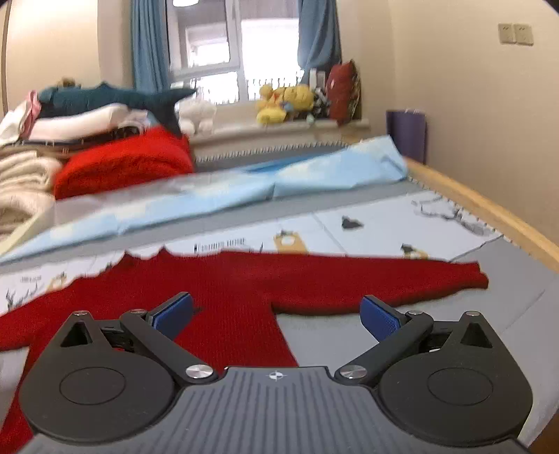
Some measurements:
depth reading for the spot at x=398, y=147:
120.6 cm
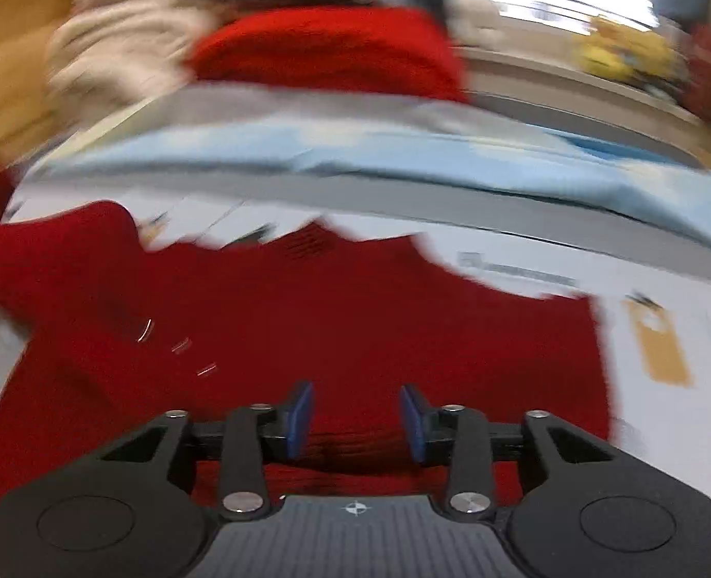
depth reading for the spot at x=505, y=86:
102.3 cm
